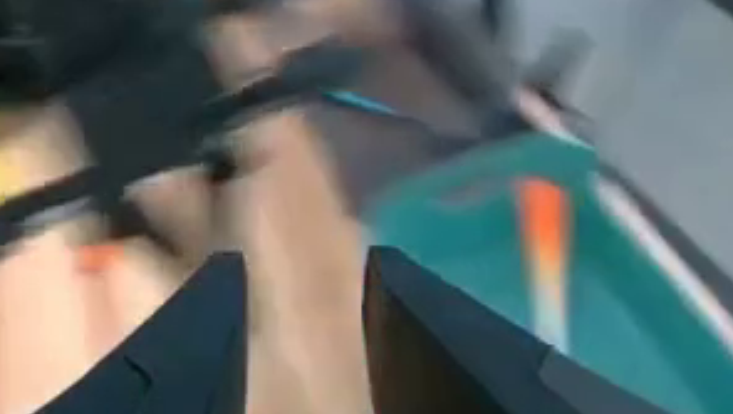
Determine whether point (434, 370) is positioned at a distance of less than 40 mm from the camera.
no

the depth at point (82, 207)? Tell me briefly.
316 mm.

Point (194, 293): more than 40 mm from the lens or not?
yes

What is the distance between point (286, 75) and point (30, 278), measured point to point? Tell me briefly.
I get 340 mm.

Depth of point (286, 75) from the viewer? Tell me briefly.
About 320 mm.

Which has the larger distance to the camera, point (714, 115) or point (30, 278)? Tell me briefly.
I'd go with point (714, 115).

